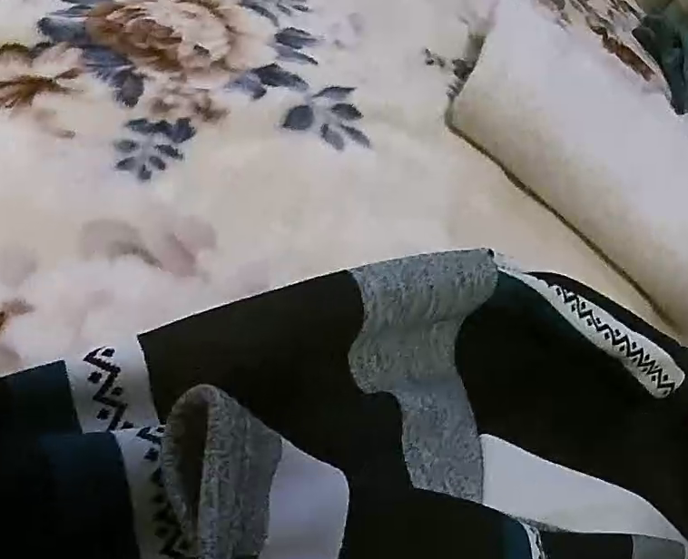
Question: Calculate the distance from point (595, 187) to point (193, 355). Measure in cm.
Answer: 27.5 centimeters

Question: checking depth order, point (284, 390) or point (10, 256) nearer the camera?
Answer: point (284, 390)

Question: I need to know: is point (14, 191) over 13 centimeters from the camera? (Y/N)
Answer: Y

Question: distance camera point (143, 323)
Measure in cm.
Answer: 18.3 centimeters

Question: Please report the distance between the lens and point (193, 355). Measure in cm.
Answer: 14.0 centimeters

Question: Which has the larger depth value, point (595, 187) or point (363, 309)?
Answer: point (595, 187)

